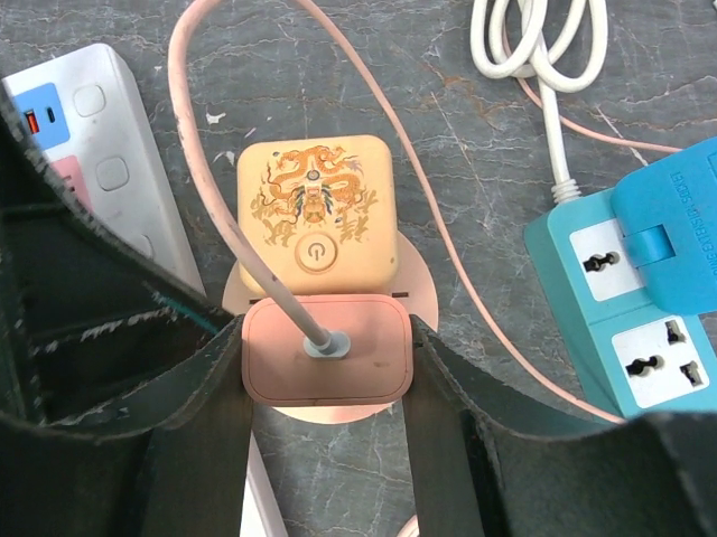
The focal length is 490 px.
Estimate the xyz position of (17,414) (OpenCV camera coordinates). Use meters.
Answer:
(-0.087, 0.037, 0.118)

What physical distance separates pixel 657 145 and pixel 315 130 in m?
0.183

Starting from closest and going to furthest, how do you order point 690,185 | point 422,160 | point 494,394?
point 494,394 → point 690,185 → point 422,160

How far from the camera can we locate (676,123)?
26.7 cm

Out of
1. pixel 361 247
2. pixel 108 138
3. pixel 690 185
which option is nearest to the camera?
pixel 361 247

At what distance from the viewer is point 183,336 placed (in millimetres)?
168

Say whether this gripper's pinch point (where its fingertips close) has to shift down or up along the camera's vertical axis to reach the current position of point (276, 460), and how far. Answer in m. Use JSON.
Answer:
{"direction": "down", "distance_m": 0.079}

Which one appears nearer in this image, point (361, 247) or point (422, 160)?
point (361, 247)

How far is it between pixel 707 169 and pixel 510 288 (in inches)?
3.79

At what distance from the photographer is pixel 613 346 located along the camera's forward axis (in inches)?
8.60

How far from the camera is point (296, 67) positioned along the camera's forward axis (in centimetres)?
27.1

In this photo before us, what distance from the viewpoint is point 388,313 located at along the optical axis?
12.2 cm

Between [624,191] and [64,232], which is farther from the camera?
[624,191]

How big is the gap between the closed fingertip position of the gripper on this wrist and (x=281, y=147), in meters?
0.067

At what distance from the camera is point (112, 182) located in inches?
9.02

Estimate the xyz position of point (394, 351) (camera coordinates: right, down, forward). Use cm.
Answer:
(0.9, 2.0, 11.9)

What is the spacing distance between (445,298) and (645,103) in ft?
0.505

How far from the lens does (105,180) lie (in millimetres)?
229

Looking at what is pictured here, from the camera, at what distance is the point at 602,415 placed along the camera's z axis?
232 mm

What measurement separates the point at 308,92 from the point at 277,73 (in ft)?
0.070

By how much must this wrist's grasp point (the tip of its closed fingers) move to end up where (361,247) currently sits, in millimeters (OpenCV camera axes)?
(10, -24, 15)

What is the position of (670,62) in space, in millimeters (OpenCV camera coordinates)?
(171, -113, 273)

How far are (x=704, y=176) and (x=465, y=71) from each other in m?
0.131

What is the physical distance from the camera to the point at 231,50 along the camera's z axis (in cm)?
27.2

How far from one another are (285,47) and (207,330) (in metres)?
0.178

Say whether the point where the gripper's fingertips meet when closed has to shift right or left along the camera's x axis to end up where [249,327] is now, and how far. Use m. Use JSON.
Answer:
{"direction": "left", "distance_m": 0.018}
